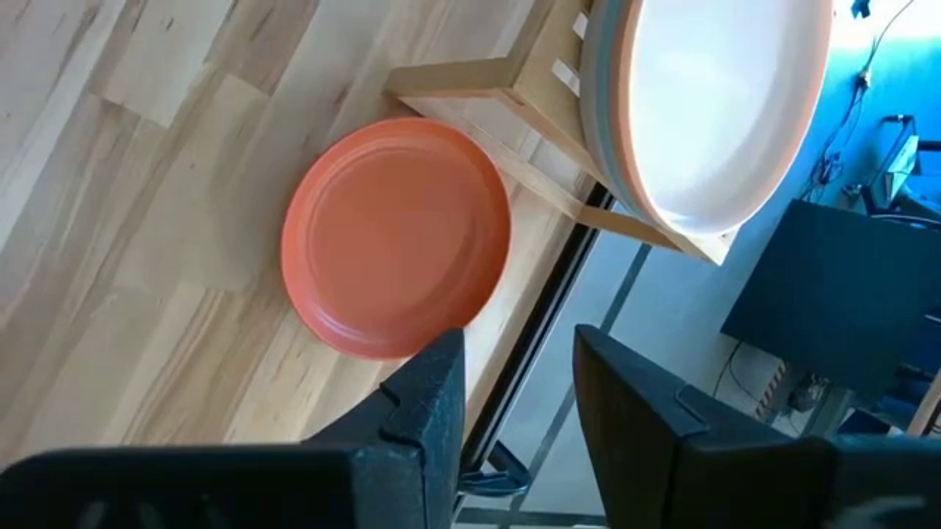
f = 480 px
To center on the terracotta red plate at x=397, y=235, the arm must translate left.
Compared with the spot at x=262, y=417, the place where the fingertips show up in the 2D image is higher.
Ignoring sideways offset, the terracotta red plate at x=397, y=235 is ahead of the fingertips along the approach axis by 11.1 inches.
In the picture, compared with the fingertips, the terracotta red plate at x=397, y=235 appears higher.
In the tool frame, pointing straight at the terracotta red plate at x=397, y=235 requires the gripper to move down.
